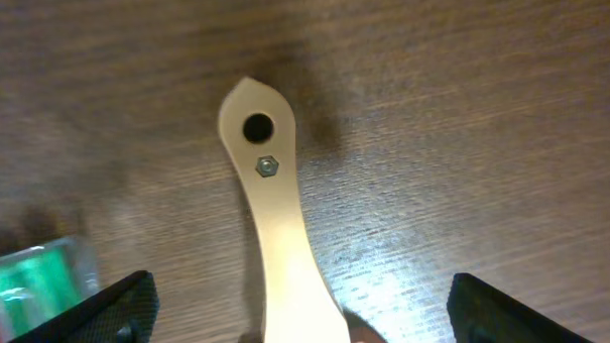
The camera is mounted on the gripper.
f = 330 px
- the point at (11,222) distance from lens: 11.6 cm
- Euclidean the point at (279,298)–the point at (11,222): 10.2 cm
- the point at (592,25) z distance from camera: 14.0 cm
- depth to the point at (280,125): 11.2 cm
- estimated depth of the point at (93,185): 11.8 cm
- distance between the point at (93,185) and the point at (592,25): 21.3 cm
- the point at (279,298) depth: 12.3 cm
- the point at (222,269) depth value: 13.4 cm
